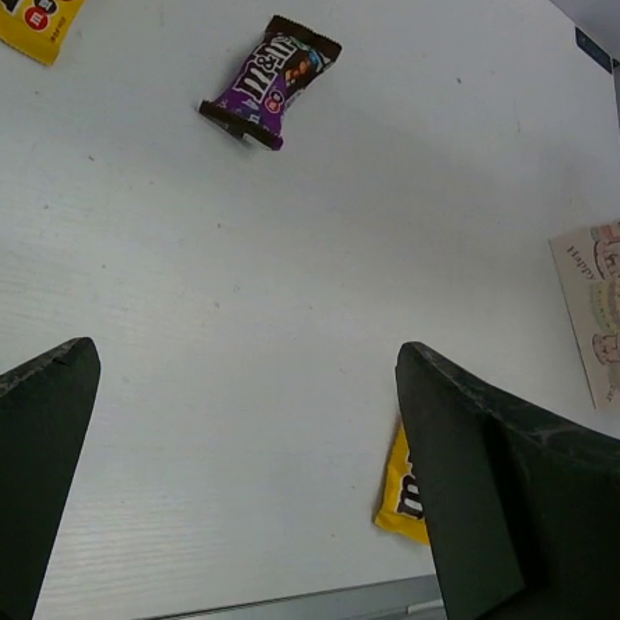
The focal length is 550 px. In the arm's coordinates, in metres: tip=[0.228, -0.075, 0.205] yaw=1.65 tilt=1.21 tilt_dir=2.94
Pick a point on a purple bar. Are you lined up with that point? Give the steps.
Purple bar: at (272, 80)
Spot straight below the gripper: (48, 386)
Gap right in the picture ≈ 0.125 m
Gap up in the picture ≈ 0.220 m
Picture right, in the arm's axes = (cos(yaw), sin(yaw)) = (cos(1.65), sin(1.65)) = (-0.079, 0.997)
Picture up, in the arm's axes = (-sin(yaw), cos(yaw)) = (-0.997, -0.079)
Move = gap right * picture right + gap up * picture up = 0.125 * (-0.079, 0.997) + 0.220 * (-0.997, -0.079) = (-0.229, 0.107) m
Target = tip + move = (0.228, -0.075) + (-0.229, 0.107) = (-0.001, 0.032) m
Length of the move = sqrt((-0.229)^2 + 0.107^2) = 0.253 m
Lined up (within 0.02 m)? 0.253 >= 0.02, so no
